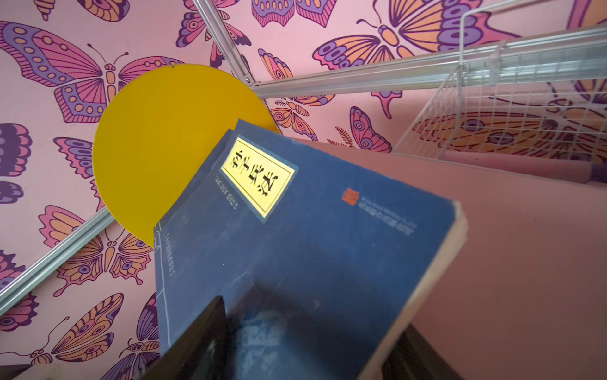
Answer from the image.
In the left-right direction, the book near (323, 247) is displaced from the claw by 0.4 inches to the right.
